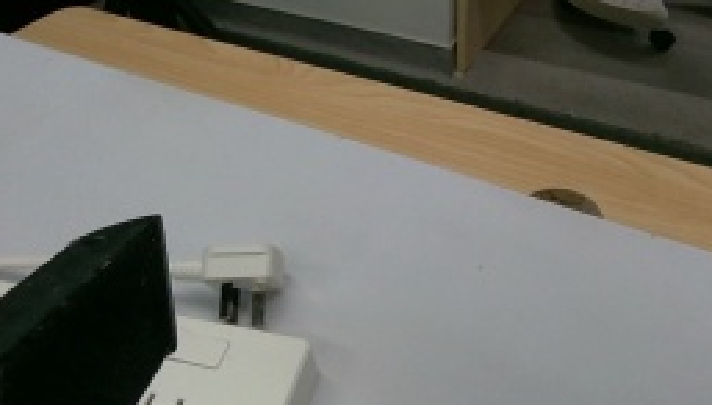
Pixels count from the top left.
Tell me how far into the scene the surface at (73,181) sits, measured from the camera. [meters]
~0.396 m
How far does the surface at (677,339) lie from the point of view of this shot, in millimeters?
~270 mm
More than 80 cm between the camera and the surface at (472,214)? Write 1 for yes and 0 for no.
0
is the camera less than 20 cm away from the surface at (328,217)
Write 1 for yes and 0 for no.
0
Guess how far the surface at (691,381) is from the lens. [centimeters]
~25.4 cm
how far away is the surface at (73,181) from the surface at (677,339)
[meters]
~0.360 m
